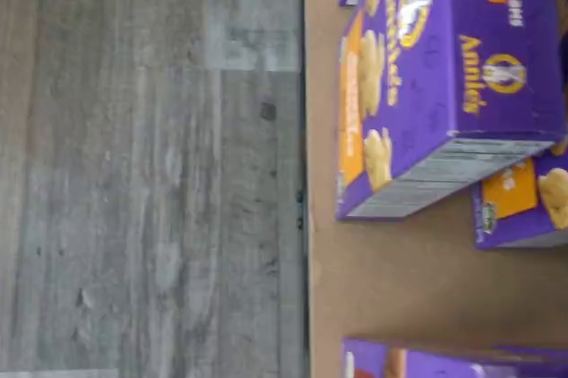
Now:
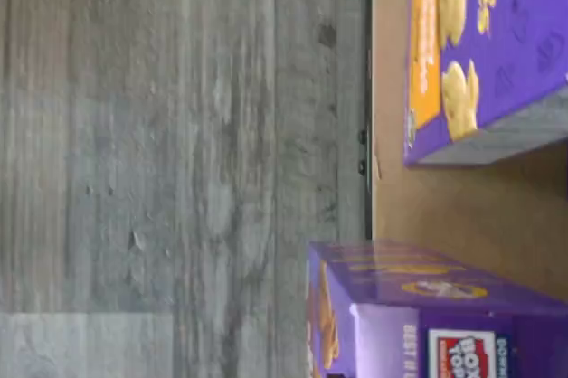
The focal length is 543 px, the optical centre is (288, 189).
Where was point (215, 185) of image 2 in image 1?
[164, 244]
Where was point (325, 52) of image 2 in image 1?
[266, 126]
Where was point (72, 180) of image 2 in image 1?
[25, 240]
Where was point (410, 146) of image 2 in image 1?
[341, 202]
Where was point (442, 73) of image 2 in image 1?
[364, 139]
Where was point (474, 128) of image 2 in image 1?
[389, 179]
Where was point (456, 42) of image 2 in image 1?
[373, 114]
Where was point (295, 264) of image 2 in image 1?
[239, 318]
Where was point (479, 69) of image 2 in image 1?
[391, 133]
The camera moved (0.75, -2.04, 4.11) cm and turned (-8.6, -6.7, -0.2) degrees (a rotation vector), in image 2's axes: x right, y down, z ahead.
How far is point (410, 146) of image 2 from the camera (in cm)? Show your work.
In image 1: (341, 202)
Lens distortion: small
With the camera's turn undone = (341, 202) rotated by (8.6, 6.7, 0.2) degrees = (407, 120)
Parallax in y = 120 - 146 = -26 px
Pixels from centre = 120 - 189 = -69 px
Depth = (focal length * move down - pixels from centre * move ahead) / parallax = (543 * (-2.04) - (-69) * 4.11) / (-26) = (-1107.72 - (-283.59)) / (-26) = -824.13 / (-26) = 31.7 cm
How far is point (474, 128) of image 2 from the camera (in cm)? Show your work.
In image 1: (389, 179)
Lens distortion: small
With the camera's turn undone = (389, 179) rotated by (8.6, 6.7, 0.2) degrees = (459, 95)
Parallax in y = 95 - 128 = -33 px
Pixels from centre = 95 - 189 = -94 px
Depth = (focal length * move down - pixels from centre * move ahead) / parallax = (543 * (-2.04) - (-94) * 4.11) / (-33) = (-1107.72 - (-386.34)) / (-33) = -721.38 / (-33) = 21.9 cm
